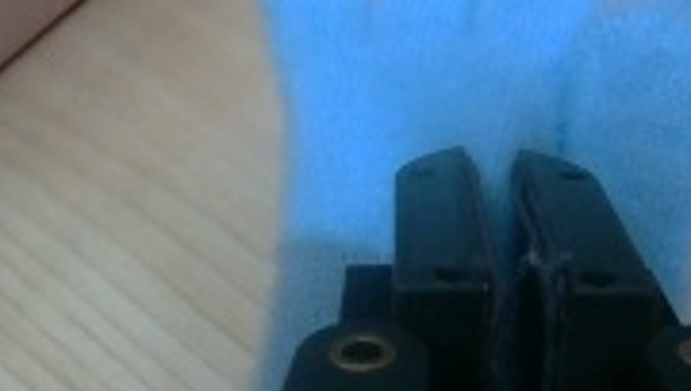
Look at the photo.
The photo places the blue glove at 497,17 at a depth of eleven centimetres.
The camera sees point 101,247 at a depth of twenty-one centimetres.
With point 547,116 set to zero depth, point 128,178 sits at eleven centimetres.
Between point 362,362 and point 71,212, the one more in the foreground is point 362,362.
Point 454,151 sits ten centimetres from the camera.
